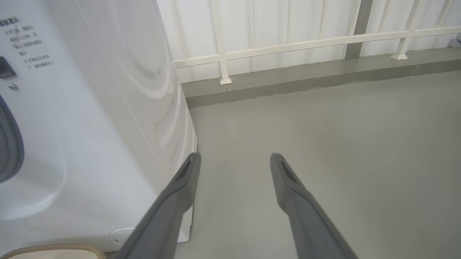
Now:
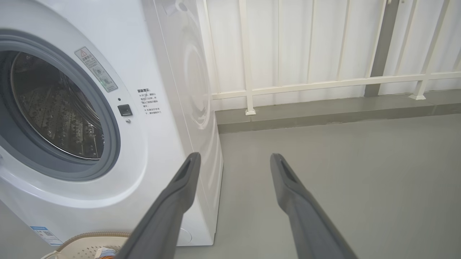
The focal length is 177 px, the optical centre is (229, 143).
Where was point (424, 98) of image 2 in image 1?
[406, 57]
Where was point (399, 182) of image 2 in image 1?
[389, 147]
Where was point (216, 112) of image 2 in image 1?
[184, 83]
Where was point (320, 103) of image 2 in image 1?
[300, 67]
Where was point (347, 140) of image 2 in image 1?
[331, 105]
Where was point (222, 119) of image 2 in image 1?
[192, 91]
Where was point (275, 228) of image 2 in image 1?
[260, 211]
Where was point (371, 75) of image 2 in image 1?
[355, 32]
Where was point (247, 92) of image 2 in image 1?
[220, 56]
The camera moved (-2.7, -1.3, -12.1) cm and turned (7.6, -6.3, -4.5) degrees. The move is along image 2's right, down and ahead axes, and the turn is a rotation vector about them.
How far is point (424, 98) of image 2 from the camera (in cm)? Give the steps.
In image 1: (406, 57)
Lens distortion: too large to triangulate
Depth ~ 111.5 cm
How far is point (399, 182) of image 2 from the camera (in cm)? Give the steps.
In image 1: (389, 147)
Lens distortion: too large to triangulate
Depth ~ 67.3 cm
